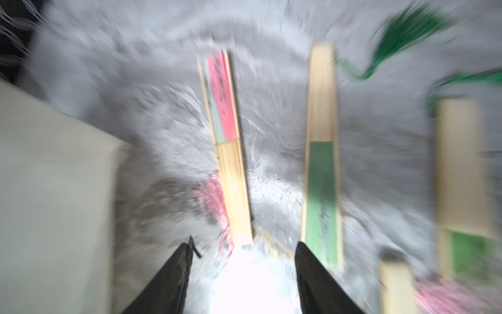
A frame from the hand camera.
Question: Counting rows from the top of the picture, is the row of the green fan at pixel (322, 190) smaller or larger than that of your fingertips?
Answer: smaller

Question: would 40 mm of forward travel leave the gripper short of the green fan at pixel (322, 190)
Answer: yes

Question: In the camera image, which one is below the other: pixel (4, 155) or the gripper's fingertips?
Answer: the gripper's fingertips

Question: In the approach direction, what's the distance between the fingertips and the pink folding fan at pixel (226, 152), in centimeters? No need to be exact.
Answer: 12 cm

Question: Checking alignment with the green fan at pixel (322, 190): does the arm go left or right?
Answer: right

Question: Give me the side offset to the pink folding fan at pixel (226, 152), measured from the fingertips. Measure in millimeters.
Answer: left by 23 mm

